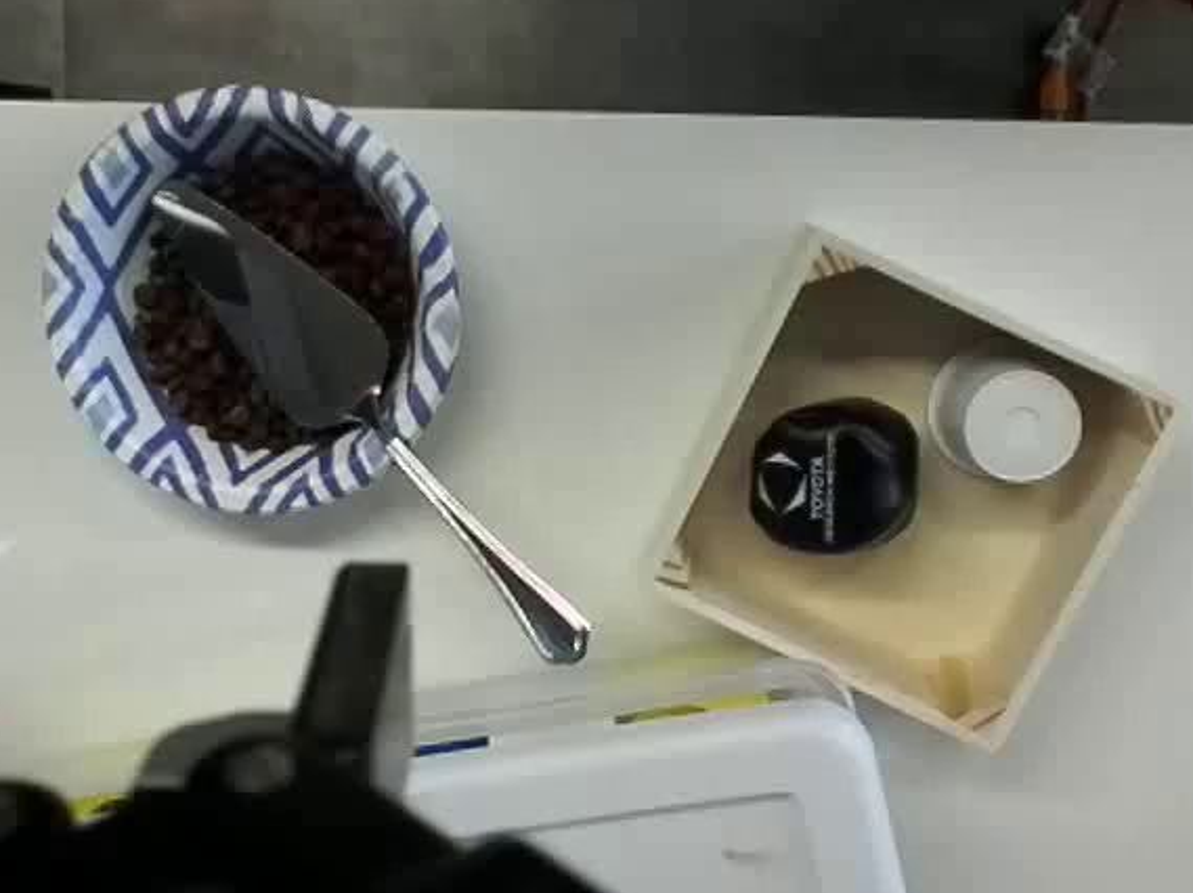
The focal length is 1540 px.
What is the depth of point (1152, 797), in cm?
57.2
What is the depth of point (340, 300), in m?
0.549
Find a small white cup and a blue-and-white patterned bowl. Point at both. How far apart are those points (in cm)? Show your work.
Small white cup: pixel (999, 401), depth ≈ 50.3 cm
Blue-and-white patterned bowl: pixel (227, 122), depth ≈ 53.7 cm
Gap in the image plane ≈ 27.7 cm
Depth gap = 53.7 − 50.3 = 3.4 cm
Distance = √(gap in the image plane² + depth gap²) = √(27.7² + 3.4²) = 27.9 cm
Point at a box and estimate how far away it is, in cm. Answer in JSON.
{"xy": [925, 615], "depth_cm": 56.7}
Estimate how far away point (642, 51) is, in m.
1.415
